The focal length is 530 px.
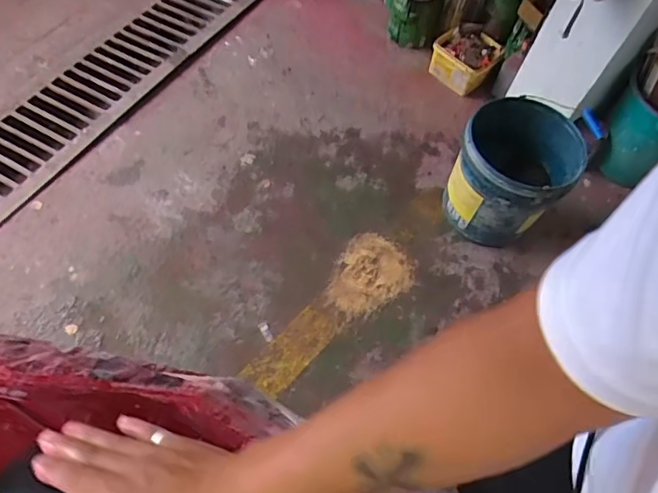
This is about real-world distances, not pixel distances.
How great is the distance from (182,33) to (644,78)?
1.593 m

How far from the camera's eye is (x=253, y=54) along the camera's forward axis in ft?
6.719

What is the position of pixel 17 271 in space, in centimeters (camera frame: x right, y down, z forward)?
(-80.6, 6.6, 139.8)

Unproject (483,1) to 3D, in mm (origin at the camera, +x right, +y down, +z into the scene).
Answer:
(558, -885, 1900)

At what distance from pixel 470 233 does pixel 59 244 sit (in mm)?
1148

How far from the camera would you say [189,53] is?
1.969 m

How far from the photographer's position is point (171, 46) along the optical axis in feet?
6.475

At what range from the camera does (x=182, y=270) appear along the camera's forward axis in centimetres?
143.2

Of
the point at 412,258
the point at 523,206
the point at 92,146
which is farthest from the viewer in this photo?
the point at 92,146

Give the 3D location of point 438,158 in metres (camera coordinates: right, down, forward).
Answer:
(0.368, -0.298, 1.786)

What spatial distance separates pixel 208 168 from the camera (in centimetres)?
164.7

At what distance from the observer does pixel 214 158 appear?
167.8 cm

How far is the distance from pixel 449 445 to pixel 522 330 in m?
0.088

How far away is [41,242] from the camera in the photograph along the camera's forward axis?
58.22 inches

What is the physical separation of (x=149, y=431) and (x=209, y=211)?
1156mm

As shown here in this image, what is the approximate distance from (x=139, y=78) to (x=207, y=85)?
243mm

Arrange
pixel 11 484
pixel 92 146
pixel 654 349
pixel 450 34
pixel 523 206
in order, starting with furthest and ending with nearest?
pixel 450 34
pixel 92 146
pixel 523 206
pixel 11 484
pixel 654 349

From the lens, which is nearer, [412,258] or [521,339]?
[521,339]

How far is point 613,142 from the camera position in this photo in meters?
1.586

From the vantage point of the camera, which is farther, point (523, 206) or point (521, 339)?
point (523, 206)

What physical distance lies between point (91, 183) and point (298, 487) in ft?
4.771

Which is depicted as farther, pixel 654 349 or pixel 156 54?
pixel 156 54

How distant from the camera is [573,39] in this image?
144.2 centimetres
